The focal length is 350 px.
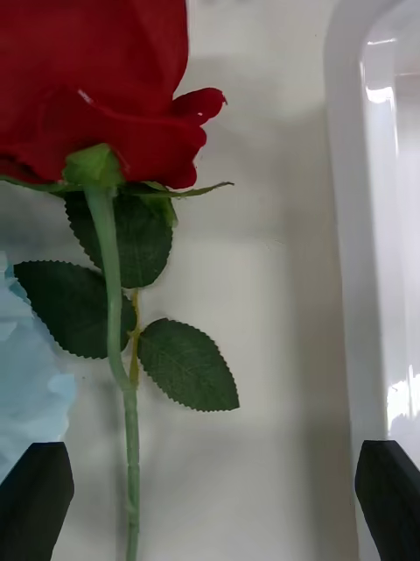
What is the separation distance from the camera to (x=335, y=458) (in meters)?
0.175

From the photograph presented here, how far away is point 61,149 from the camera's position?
8.6cm

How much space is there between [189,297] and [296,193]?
0.066 metres

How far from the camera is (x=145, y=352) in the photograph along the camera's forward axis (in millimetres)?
149

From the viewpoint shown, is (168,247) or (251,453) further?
(251,453)

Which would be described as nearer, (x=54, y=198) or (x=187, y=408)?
(x=54, y=198)

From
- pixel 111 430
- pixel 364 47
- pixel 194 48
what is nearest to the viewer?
pixel 364 47

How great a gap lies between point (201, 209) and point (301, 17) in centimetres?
8.8

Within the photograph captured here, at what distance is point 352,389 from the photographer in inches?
6.27

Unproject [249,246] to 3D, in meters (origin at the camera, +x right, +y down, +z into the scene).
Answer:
(0.020, -0.015, 0.152)

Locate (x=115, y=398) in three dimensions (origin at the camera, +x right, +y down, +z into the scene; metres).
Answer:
(-0.041, 0.053, 0.156)

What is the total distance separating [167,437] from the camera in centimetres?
16.2

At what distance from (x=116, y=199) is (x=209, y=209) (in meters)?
0.039

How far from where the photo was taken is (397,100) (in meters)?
0.144

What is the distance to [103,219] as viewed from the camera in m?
0.115

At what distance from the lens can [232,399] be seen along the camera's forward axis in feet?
0.531

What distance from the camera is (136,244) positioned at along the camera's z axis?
0.141 meters

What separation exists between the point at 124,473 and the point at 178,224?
0.393 ft

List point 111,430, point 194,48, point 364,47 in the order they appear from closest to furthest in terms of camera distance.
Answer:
1. point 364,47
2. point 194,48
3. point 111,430

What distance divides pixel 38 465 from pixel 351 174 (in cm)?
13.5

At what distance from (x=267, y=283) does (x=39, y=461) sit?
0.108 meters

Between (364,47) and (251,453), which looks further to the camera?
(251,453)

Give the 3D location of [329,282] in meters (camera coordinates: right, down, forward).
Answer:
(0.057, 0.000, 0.159)
